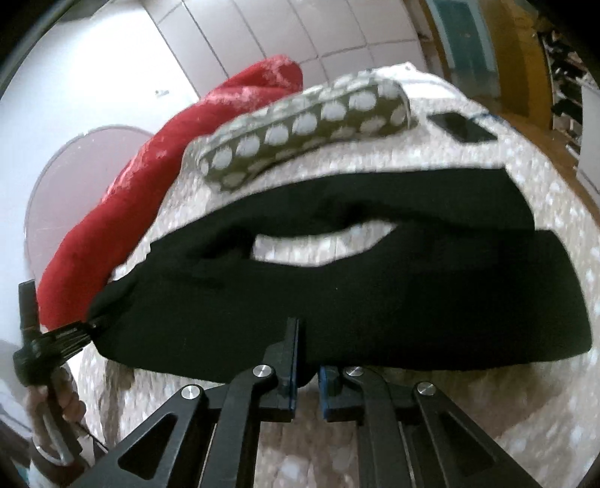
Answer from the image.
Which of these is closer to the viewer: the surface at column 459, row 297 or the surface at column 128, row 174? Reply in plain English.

Of the surface at column 459, row 297 and the surface at column 128, row 174, the shallower in depth is the surface at column 459, row 297.

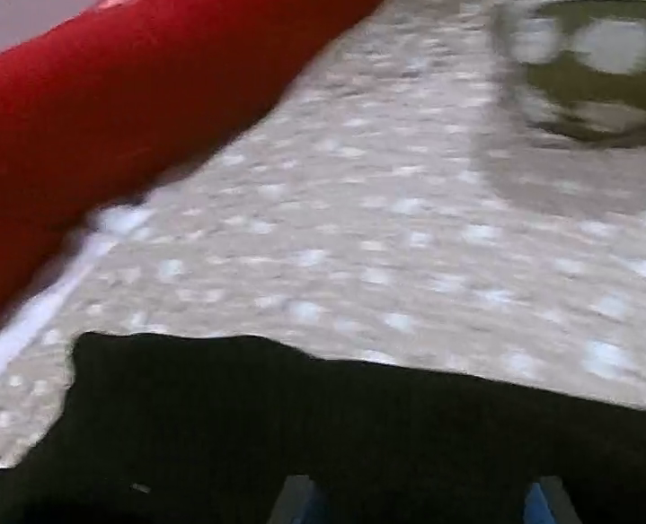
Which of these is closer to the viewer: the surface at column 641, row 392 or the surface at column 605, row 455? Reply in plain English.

Of the surface at column 641, row 392 and the surface at column 605, row 455, the shallower in depth is the surface at column 605, row 455.

